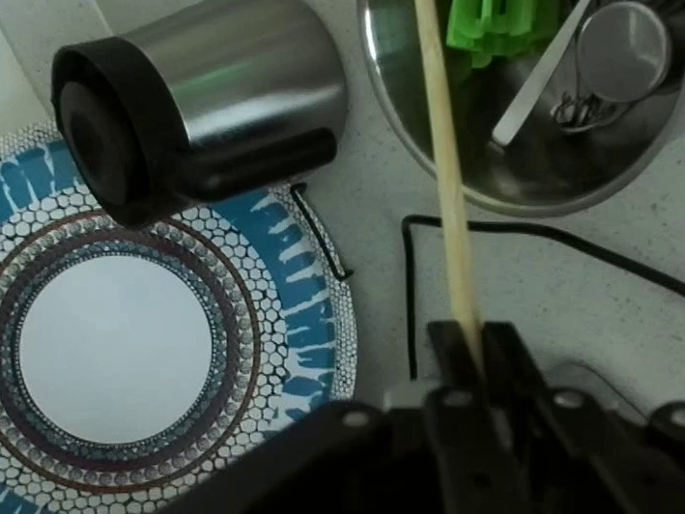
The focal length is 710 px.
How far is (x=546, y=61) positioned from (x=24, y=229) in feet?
1.539

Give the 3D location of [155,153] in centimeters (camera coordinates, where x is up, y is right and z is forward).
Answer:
(6.5, -11.8, 44.8)

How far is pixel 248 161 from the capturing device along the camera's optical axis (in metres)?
0.463

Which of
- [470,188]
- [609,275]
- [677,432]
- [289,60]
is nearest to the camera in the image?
[677,432]

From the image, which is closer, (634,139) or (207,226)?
(634,139)

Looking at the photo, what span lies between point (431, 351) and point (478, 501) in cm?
6.4

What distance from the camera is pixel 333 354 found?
0.631m

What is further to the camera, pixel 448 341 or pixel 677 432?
pixel 448 341

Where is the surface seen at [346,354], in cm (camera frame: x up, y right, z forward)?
(-8.7, 0.3, 62.8)

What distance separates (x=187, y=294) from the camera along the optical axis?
24.95 inches

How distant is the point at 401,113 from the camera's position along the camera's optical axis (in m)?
0.371

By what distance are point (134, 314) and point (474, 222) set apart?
317mm

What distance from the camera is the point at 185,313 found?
63.2 cm

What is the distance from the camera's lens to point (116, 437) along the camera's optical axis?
0.614 m

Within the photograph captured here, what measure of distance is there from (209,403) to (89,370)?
109mm

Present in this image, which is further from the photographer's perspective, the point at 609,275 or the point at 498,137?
the point at 609,275

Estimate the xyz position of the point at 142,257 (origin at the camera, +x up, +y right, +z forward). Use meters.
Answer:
(-0.001, -0.179, 0.634)

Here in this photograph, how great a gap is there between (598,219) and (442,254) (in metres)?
0.144

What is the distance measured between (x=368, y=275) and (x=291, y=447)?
0.503m

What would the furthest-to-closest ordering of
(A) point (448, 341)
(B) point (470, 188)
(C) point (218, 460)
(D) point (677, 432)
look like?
(C) point (218, 460) → (B) point (470, 188) → (A) point (448, 341) → (D) point (677, 432)

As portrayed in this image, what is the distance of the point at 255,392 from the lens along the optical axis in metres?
0.623

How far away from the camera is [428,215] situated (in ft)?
1.738

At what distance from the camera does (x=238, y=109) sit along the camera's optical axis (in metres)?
0.487
